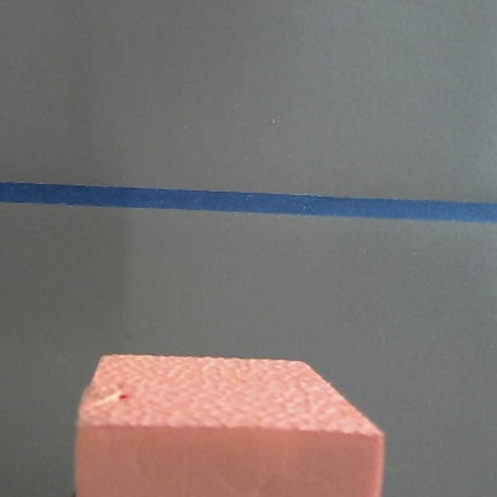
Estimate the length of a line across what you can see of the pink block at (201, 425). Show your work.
True size ≈ 5.3 cm
Edge pixels: (78, 425), (373, 425)
Size in the image = 373 − 78 = 295 px
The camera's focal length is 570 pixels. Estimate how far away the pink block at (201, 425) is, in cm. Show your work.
Distance = focal length × true size ÷ size in the image = 570 × 5.3 ÷ 295 = 10.2 cm
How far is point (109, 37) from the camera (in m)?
0.297
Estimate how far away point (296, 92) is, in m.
0.300
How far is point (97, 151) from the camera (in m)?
0.293
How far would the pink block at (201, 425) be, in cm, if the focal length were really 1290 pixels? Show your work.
Distance = focal length × true size ÷ size in the image = 1290 × 5.3 ÷ 295 = 23.2 cm
